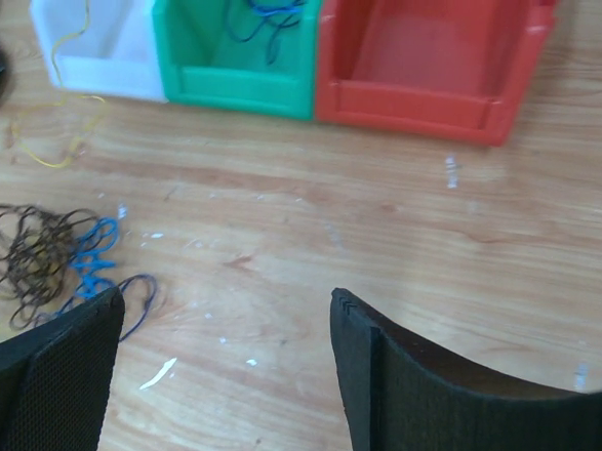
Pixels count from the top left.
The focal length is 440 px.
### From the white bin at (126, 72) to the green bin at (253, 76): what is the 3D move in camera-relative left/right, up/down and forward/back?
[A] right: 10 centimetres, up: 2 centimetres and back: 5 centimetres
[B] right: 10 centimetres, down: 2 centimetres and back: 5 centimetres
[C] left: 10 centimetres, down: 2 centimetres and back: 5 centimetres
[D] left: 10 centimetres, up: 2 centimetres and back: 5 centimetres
[B]

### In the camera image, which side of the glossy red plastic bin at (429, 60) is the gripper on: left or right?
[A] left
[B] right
[A]

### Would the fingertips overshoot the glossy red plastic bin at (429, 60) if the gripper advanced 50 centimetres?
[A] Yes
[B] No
[A]

